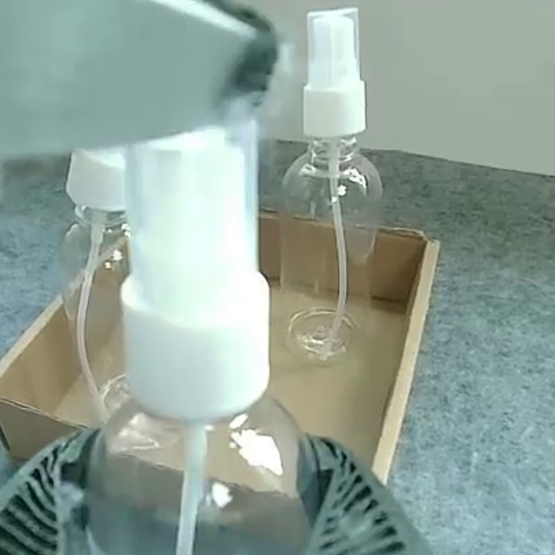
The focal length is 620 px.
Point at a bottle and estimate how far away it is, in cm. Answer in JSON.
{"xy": [333, 186], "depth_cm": 24.1}
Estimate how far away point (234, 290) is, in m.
0.091
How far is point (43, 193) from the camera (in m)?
0.428
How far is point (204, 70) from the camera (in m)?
0.072
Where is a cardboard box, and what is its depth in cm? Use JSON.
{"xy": [350, 401], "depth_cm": 27.2}
